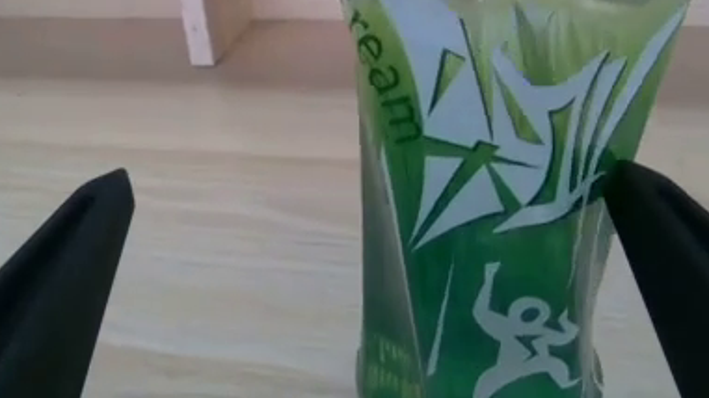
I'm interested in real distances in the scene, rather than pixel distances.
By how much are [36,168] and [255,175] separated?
0.439ft

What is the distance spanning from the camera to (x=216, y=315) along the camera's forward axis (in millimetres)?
245

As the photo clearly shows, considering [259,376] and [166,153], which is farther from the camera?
[166,153]

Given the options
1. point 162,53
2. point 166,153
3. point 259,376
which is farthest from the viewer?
point 162,53

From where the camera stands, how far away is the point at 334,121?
0.366 m

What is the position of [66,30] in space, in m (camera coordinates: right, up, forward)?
(-0.256, 0.150, 0.540)

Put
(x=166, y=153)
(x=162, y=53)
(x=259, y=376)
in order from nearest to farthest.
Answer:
(x=259, y=376) → (x=166, y=153) → (x=162, y=53)

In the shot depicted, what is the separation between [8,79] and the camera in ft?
1.503

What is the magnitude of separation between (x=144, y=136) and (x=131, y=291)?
14.0cm

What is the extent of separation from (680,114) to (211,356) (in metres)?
0.284

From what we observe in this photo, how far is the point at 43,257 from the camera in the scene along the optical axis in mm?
93

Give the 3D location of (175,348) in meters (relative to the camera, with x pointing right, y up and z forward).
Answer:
(-0.068, -0.058, 0.232)

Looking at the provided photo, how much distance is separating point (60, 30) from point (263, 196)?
350 mm

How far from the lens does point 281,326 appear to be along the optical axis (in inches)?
9.38

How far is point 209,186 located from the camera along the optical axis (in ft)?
1.047

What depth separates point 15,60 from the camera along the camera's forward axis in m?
0.489

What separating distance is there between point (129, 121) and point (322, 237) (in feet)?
0.587

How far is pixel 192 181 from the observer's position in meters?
0.325

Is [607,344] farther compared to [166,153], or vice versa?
[166,153]

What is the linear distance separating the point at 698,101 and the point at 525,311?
0.291 metres

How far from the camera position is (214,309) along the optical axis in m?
0.247

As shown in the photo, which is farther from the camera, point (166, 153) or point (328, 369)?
point (166, 153)

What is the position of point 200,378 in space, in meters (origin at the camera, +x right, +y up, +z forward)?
(-0.056, -0.065, 0.220)
